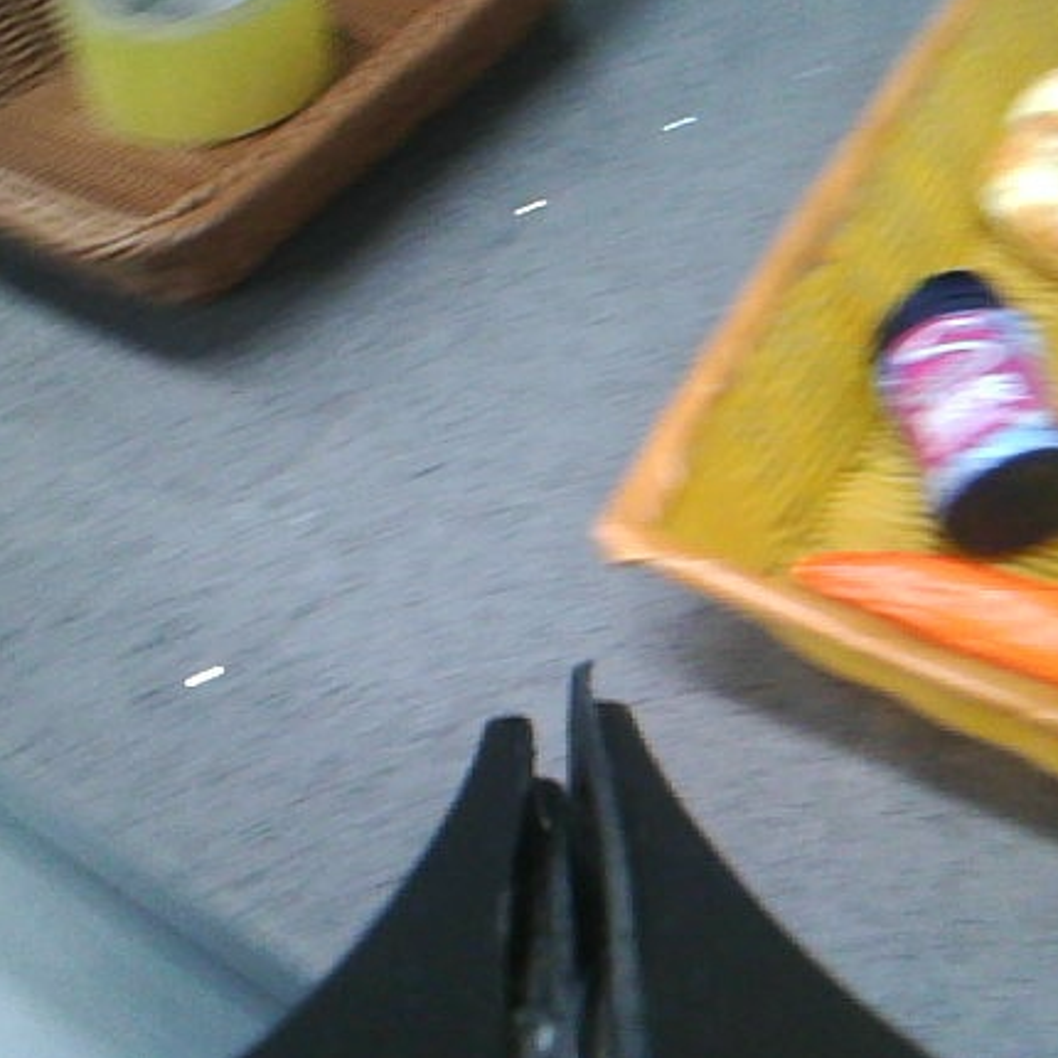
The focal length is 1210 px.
Question: If the camera pans left, does the tape leave the frame later or earlier than whatever is at the centre right now?
A) earlier B) later
Answer: B

Question: If the photo were mistakenly rotated 180 degrees and then flipped left-to-right, which side of centre would the tape be on, right or left?
A) right B) left
Answer: B

